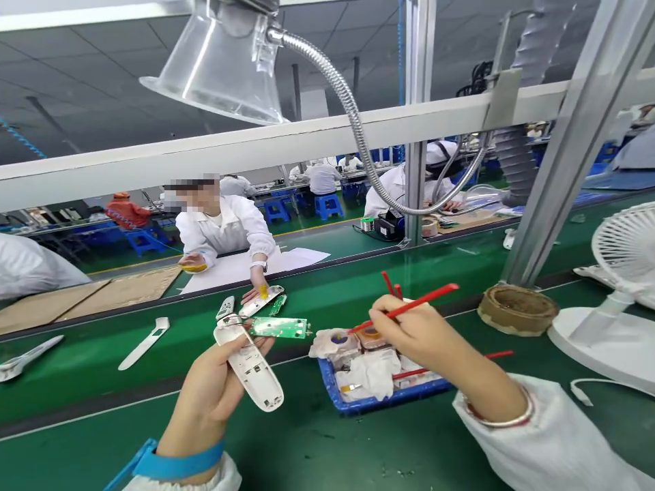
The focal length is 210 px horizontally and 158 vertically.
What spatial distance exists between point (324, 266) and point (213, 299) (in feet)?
1.303

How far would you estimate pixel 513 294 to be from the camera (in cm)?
46.8

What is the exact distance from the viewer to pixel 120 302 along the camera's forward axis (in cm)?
68.9

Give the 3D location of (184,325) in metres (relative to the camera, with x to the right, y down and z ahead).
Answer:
(-0.394, 0.294, 0.555)

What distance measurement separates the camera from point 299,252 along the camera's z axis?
894mm

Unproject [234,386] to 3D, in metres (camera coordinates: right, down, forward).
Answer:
(-0.107, 0.212, 0.234)

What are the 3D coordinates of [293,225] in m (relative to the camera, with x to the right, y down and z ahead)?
(-0.792, -0.620, 4.789)

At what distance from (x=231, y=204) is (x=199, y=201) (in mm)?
134

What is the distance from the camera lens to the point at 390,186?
4.106 feet

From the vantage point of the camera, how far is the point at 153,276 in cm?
86.8

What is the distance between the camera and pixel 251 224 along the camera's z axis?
0.866m

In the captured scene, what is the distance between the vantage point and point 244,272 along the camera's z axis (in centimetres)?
79.4

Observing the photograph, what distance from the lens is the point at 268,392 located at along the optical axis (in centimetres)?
23.5

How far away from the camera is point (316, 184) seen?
3785 mm

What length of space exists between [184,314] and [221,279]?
0.197 m

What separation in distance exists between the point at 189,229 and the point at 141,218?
3.372m

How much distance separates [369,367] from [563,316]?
1.257 feet
